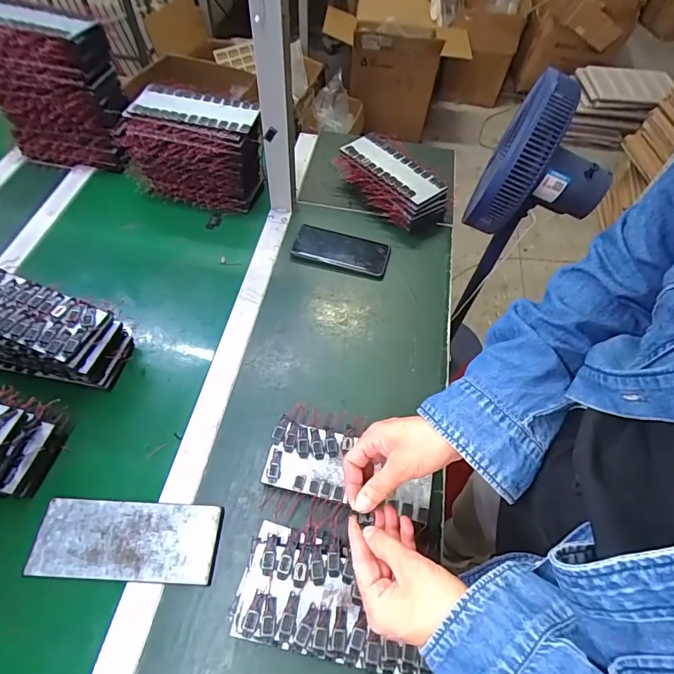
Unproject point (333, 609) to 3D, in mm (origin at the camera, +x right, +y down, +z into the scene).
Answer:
(-3, 273, 424)

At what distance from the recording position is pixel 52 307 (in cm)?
52.9

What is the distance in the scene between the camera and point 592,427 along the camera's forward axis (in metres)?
0.30

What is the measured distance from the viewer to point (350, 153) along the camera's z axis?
0.78 m

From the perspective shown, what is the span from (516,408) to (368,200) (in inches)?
20.51

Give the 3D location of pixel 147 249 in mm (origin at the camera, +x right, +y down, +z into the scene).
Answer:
(-321, -149, 717)

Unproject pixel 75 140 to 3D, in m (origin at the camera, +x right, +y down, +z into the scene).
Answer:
(-0.473, -0.357, 0.765)

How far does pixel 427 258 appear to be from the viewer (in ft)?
2.43

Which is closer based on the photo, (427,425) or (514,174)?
(427,425)

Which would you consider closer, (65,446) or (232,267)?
(65,446)

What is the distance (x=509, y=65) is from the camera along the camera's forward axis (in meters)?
2.20

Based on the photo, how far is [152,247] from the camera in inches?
28.38

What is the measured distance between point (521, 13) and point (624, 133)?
2.676 feet

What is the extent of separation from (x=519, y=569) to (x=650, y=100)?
269.5 centimetres

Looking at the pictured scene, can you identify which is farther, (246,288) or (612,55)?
(612,55)

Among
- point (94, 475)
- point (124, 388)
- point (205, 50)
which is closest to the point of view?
point (94, 475)

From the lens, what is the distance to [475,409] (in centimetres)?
36.5

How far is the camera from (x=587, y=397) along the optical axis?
0.32 meters

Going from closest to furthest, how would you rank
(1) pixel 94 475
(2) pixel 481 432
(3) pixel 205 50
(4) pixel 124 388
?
(2) pixel 481 432 → (1) pixel 94 475 → (4) pixel 124 388 → (3) pixel 205 50

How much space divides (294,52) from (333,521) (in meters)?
2.00

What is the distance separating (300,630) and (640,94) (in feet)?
8.92

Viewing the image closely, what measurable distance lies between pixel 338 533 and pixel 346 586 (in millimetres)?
58

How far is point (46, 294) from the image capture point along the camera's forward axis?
0.54 m
